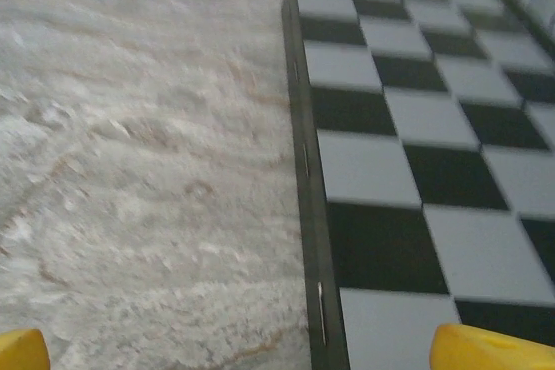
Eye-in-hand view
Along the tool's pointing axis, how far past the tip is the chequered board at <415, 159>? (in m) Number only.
0.093
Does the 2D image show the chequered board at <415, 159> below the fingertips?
no
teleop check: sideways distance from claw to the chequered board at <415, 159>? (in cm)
7.7 to the right
